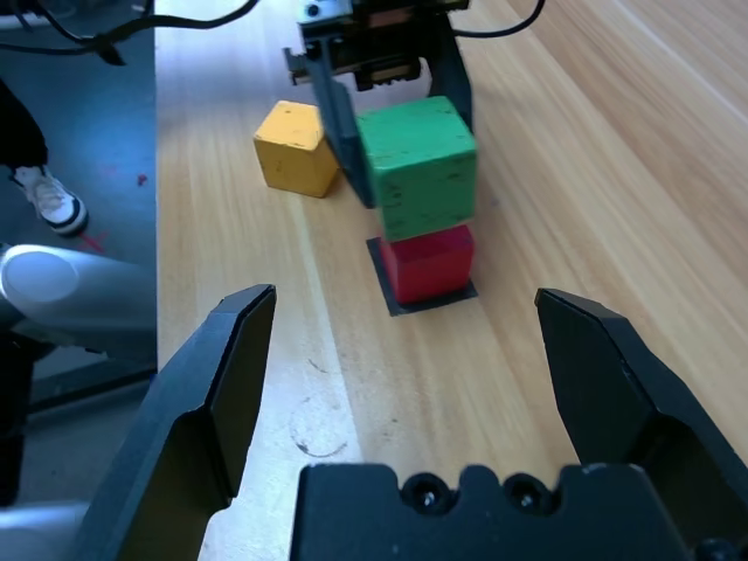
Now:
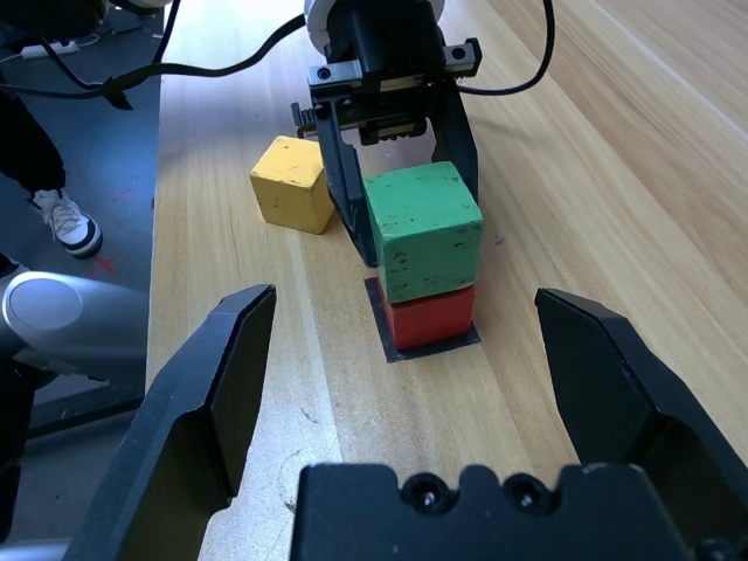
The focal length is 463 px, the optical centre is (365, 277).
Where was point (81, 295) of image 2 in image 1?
[76, 267]
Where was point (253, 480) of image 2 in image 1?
[265, 425]
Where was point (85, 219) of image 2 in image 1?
[70, 196]
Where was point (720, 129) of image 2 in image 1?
[704, 96]
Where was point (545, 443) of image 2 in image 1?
[539, 386]
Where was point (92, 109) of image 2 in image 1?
[73, 84]
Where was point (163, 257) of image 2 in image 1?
[167, 221]
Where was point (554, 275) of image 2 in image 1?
[547, 234]
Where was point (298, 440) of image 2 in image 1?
[307, 387]
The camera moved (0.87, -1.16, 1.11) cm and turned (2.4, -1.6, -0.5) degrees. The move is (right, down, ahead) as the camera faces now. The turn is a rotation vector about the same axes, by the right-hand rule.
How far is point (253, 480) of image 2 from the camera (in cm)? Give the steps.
Same point in image 1: (265, 425)
Lens distortion: small
Without the rotation = (265, 425) rotated by (-2.4, 1.6, 0.5) degrees = (276, 445)
Disparity in y = 445 - 480 = -35 px
Pixels from centre = 445 - 277 = 168 px
Depth = (focal length · move down - pixels from centre · move ahead) / disparity = (463 · (-1.16) - 168 · 1.11) / (-35) = (-537.08 - 186.48) / (-35) = -723.56 / (-35) = 20.7 cm
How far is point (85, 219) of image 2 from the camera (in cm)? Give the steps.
Same point in image 1: (70, 196)
Lens distortion: small
Without the rotation = (70, 196) rotated by (-2.4, 1.6, 0.5) degrees = (90, 215)
Disparity in x = 90 - 85 = 5 px, too small to triangulate
Depth ≈ 131.2 cm
